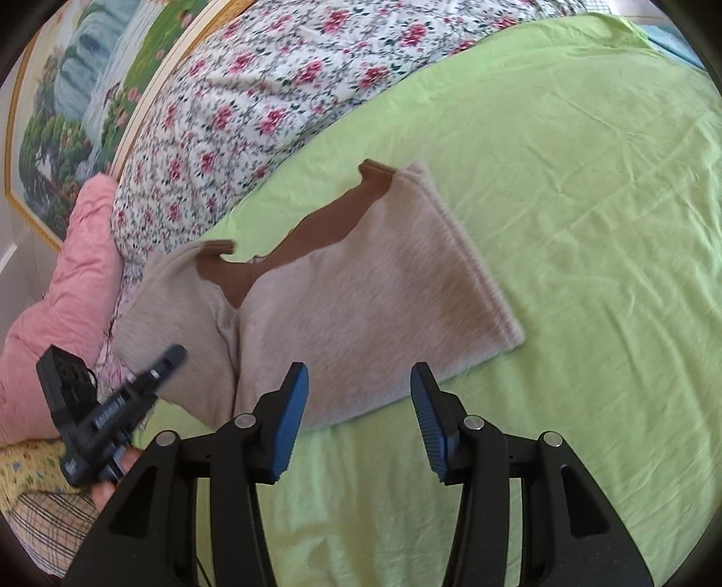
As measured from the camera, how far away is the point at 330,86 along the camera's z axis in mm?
348

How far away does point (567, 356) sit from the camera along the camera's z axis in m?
0.106

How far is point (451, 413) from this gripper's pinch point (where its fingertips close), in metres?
0.057

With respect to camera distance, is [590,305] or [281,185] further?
[281,185]

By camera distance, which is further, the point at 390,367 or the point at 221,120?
the point at 221,120

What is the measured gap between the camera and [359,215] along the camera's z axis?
308 millimetres

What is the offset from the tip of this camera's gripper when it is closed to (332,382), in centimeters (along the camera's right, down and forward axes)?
(-2.1, 2.8, 7.7)

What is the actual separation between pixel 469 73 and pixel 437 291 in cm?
38.6

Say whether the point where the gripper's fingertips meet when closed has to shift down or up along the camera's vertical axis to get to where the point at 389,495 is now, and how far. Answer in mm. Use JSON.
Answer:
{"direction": "down", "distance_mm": 83}

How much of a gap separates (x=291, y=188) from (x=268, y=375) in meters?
0.341

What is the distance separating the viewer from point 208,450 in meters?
0.066

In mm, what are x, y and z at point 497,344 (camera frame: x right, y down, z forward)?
(71, 23, 129)

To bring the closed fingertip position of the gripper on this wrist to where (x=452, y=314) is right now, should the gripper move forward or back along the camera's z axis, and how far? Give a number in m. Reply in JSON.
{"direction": "forward", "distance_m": 0.028}

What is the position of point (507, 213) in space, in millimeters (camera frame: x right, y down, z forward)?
(111, -64, 181)

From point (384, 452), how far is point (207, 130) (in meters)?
0.563

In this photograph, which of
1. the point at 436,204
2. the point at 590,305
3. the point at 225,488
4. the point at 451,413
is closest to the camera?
the point at 225,488

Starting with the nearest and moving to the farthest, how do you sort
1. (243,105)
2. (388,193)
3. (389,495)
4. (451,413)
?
(451,413)
(389,495)
(388,193)
(243,105)

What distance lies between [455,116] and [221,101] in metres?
0.389

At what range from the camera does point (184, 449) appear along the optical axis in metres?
0.065

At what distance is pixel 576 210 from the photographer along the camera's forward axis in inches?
5.42

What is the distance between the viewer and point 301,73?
0.329 meters

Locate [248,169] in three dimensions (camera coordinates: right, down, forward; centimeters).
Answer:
(-20.9, -24.5, 45.8)

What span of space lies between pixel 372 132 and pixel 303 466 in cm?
44.0

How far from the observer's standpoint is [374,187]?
308 millimetres

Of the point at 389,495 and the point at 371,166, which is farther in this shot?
the point at 371,166

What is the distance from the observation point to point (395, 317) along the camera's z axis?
0.188m

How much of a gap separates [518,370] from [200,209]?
652 mm
